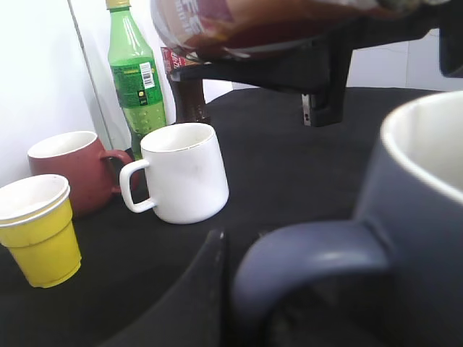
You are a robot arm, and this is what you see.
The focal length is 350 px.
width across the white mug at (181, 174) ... 111 mm.
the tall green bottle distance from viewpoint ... 478 mm.
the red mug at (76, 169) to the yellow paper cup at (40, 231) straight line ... 117 mm.
